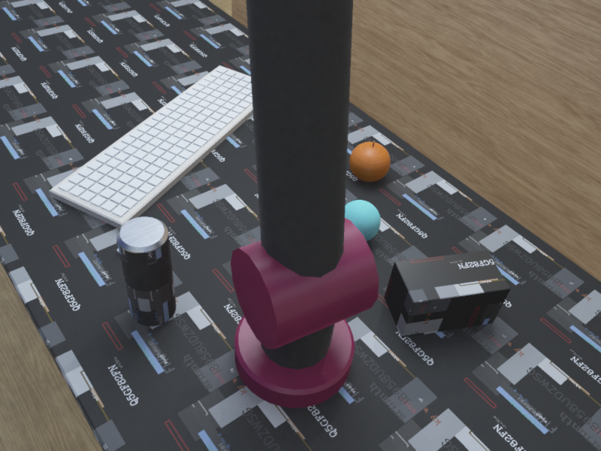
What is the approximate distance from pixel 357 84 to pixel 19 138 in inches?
31.77

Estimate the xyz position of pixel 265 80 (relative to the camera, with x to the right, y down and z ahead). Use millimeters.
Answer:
(-26, -108, 428)

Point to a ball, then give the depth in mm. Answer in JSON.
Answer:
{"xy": [363, 217], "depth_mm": 768}

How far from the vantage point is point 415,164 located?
94.9cm

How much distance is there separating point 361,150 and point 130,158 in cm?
35.0

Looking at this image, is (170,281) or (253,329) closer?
(253,329)

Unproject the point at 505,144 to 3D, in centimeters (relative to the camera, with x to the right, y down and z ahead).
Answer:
(40.7, -16.0, 114.4)

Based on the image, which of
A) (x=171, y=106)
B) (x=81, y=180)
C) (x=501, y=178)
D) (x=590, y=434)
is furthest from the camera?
(x=501, y=178)

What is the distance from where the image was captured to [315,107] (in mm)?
430

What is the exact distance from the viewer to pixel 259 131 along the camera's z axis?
0.460 metres

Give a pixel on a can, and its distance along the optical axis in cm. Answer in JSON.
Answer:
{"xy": [147, 270], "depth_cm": 60.8}

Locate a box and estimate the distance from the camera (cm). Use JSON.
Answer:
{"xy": [445, 293], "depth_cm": 66.3}

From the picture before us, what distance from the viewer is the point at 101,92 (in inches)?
40.35

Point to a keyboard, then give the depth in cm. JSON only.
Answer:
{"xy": [159, 149], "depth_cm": 89.3}

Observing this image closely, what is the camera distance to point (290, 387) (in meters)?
0.599

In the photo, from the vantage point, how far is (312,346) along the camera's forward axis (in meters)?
0.591

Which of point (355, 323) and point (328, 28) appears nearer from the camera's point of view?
point (328, 28)

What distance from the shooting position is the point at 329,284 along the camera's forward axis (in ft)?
1.736

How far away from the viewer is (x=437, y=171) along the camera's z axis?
94.1 centimetres

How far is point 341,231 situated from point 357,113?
1.861 feet

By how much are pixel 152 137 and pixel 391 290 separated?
0.456 metres
